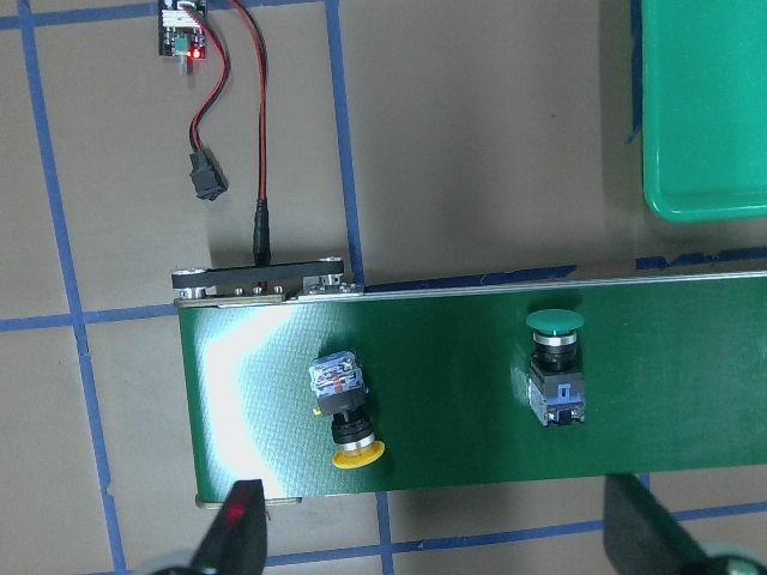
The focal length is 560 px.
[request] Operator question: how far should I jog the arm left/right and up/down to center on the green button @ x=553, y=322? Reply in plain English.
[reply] Go 10.3 cm to the right and 0.8 cm up.
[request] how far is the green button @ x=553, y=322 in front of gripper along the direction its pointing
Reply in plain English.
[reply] Something like 23.6 cm.
